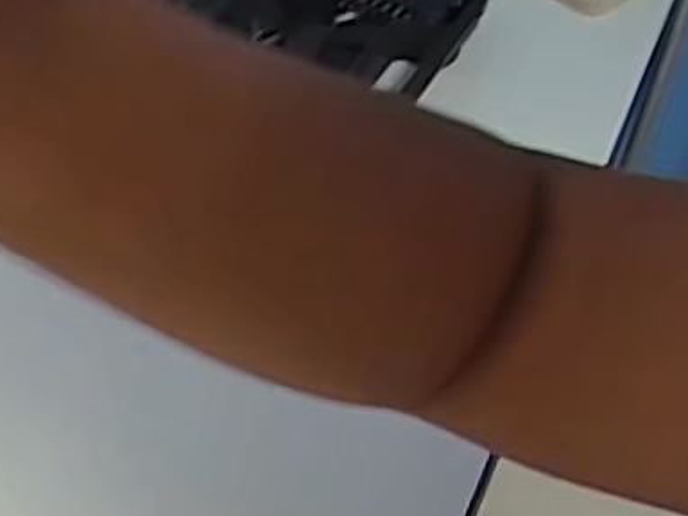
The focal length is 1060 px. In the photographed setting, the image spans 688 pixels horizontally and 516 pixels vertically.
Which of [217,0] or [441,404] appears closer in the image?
[441,404]

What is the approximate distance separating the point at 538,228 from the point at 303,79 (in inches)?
3.48

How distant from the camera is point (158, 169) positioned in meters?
0.211

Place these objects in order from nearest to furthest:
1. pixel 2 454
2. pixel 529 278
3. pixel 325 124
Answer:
pixel 325 124 < pixel 529 278 < pixel 2 454

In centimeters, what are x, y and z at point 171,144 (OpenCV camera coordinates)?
(-3.4, -2.2, 20.9)

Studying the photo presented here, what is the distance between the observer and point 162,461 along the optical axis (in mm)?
433

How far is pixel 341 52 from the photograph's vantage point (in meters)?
0.676

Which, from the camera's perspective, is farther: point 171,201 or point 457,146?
point 457,146

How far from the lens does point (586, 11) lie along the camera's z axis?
753 millimetres

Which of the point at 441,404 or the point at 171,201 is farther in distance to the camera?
the point at 441,404

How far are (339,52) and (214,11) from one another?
0.088 meters

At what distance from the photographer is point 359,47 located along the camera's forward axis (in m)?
0.678

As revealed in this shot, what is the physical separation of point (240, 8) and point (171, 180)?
495mm

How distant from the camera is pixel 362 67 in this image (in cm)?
68.1

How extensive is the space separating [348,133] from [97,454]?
0.218 m

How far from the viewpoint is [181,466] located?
17.16 inches

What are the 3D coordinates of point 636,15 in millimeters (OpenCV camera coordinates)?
(212, -176, 763)

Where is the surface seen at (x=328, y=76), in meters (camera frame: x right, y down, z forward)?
(-0.004, -0.047, 0.272)

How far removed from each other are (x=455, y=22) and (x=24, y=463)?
1.270 feet

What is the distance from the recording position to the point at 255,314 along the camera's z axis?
26.7 centimetres

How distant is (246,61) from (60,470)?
24.4 cm

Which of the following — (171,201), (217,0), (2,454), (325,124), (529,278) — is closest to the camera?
(171,201)

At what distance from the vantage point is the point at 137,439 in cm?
42.7
